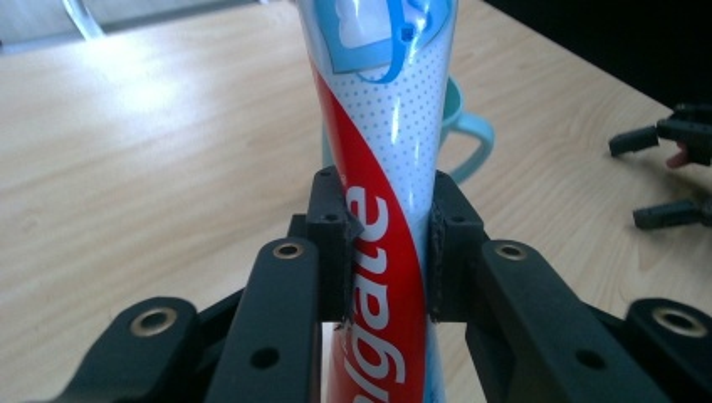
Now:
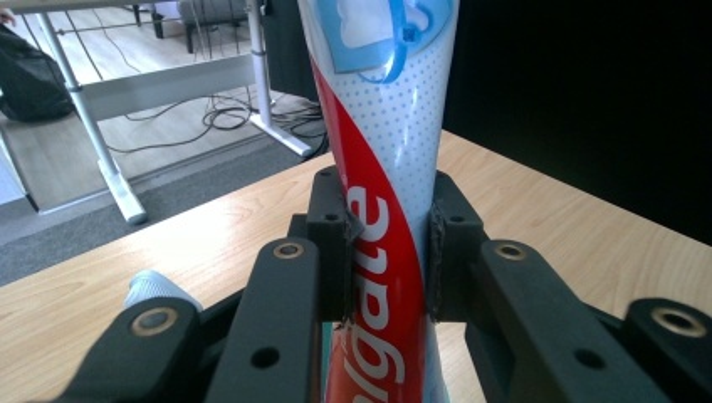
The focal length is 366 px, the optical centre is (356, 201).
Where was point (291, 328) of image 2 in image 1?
on the gripper
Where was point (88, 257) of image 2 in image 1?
[128, 35]
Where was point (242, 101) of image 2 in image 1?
out of view
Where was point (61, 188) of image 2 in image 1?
[22, 25]
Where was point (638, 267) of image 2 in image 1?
[595, 104]
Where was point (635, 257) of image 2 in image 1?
[595, 98]
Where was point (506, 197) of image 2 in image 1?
[500, 43]
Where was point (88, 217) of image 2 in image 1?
hidden
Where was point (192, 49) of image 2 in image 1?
out of view
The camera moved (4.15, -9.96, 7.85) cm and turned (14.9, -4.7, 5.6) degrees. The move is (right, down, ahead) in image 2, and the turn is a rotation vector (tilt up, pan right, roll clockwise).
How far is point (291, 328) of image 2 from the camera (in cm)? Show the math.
Match in image 1: it moves with the camera, so can't triangulate
Depth ~ 5.4 cm
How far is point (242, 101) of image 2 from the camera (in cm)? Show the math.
Match in image 1: out of view, so can't triangulate
Depth ~ 201.2 cm
